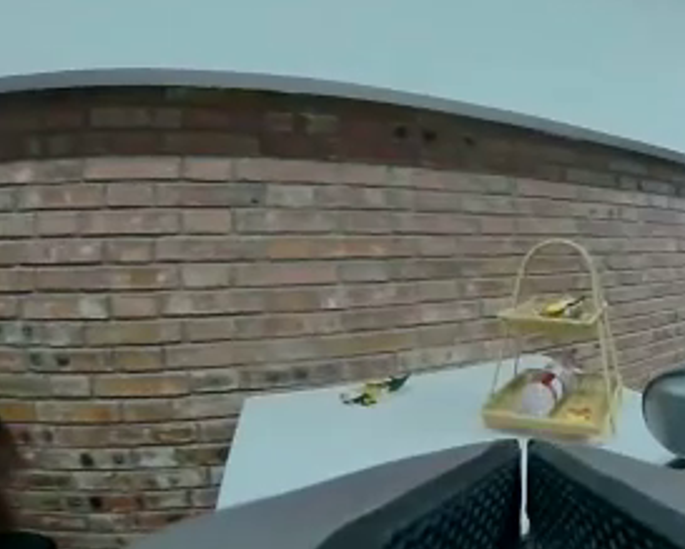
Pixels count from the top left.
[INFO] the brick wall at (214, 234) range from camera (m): 0.888
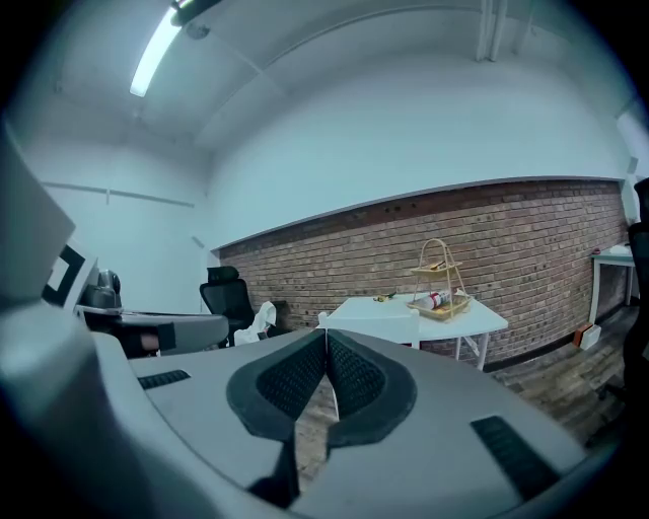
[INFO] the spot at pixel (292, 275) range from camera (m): 1.405
